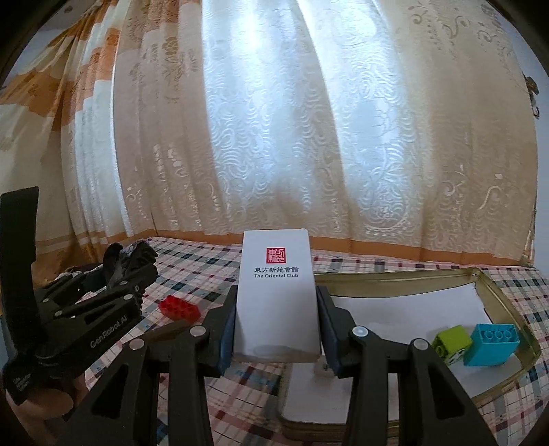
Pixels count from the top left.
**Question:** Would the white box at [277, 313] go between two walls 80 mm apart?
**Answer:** yes

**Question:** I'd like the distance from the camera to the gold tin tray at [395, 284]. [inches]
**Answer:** 10.1

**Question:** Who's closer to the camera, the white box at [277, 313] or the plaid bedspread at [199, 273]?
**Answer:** white box

